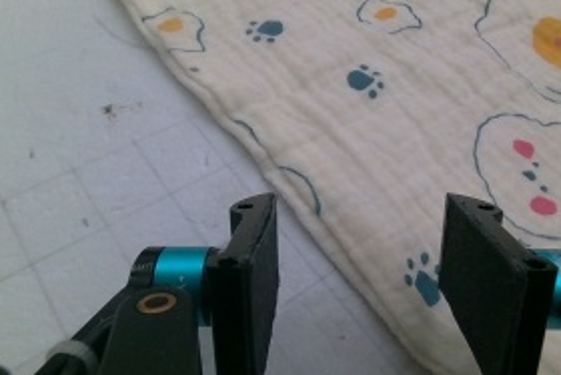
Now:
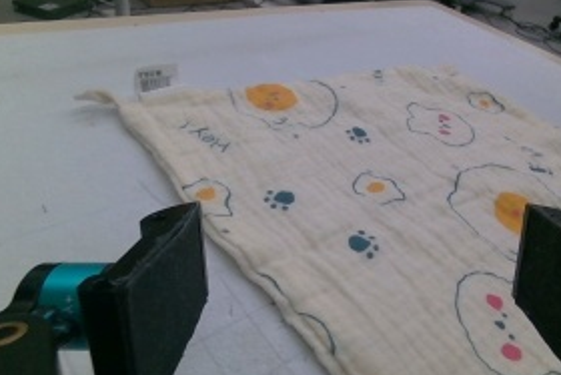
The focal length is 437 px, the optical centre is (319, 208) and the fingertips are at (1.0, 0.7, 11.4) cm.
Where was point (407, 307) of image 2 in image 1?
[415, 157]
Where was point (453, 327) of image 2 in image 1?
[470, 180]
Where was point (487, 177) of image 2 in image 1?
[527, 0]
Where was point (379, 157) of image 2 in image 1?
out of view
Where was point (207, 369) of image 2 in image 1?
[177, 226]
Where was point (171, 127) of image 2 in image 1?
out of view
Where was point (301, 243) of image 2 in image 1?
[288, 82]
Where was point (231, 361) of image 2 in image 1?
[206, 217]
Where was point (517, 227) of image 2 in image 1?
[559, 60]
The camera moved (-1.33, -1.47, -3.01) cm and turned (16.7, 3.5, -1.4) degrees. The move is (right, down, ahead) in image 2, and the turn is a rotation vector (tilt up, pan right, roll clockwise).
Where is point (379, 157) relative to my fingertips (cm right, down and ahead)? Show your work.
In image 1: out of view, so can't triangulate
Depth by eye ≈ 26.9 cm
Right of the camera = (x − centre x) × depth ÷ focal length = (379 − 319) × 26.9 ÷ 437 = 3.7 cm
Down from the camera = (y − centre y) × depth ÷ focal length = (157 − 208) × 26.9 ÷ 437 = -3.1 cm
Offset = (right, down, depth) − fingertips = (3.7, -3.1, 26.9) − (1.0, 0.7, 11.4) = (2.7, -3.8, 15.5) cm
Between the fingers? no
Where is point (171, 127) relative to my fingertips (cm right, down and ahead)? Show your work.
In image 1: out of view, so can't triangulate
Depth by eye ≈ 25.4 cm
Right of the camera = (x − centre x) × depth ÷ focal length = (171 − 319) × 25.4 ÷ 437 = -8.6 cm
Down from the camera = (y − centre y) × depth ÷ focal length = (127 − 208) × 25.4 ÷ 437 = -4.7 cm
Offset = (right, down, depth) − fingertips = (-8.6, -4.7, 25.4) − (1.0, 0.7, 11.4) = (-9.6, -5.4, 14.0) cm
Between the fingers? no
